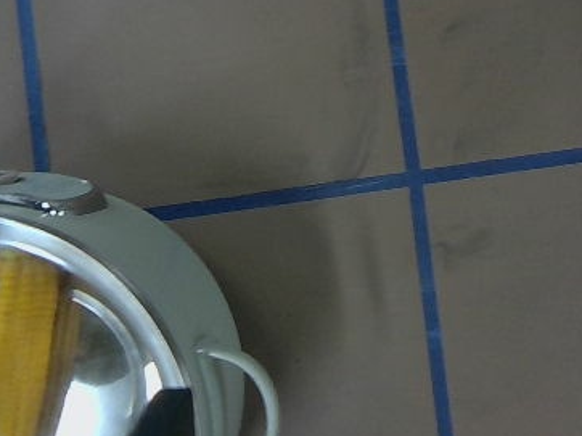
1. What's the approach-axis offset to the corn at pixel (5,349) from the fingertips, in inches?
9.1
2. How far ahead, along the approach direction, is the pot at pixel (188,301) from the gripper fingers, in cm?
23.2
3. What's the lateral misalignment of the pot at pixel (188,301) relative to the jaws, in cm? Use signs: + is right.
-10.4
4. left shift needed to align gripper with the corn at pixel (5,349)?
yes
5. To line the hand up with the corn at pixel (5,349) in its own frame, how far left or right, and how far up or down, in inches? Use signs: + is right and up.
-8.0, -3.3
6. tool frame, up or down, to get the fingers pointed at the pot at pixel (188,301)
down
